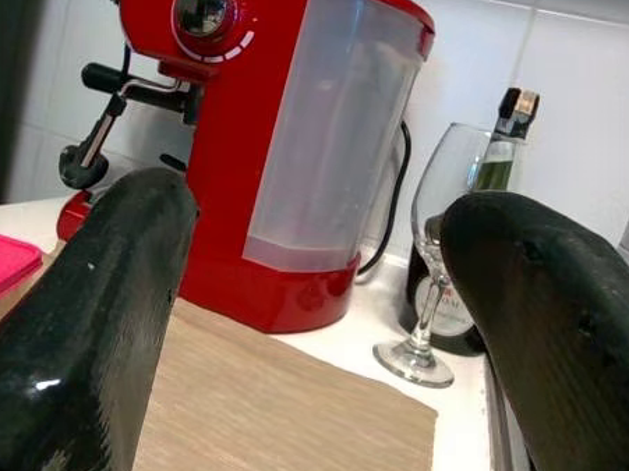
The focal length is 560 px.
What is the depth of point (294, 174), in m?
0.438
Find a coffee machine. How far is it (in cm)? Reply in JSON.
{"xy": [264, 124], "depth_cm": 43.8}
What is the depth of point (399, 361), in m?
0.441
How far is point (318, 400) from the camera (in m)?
0.358
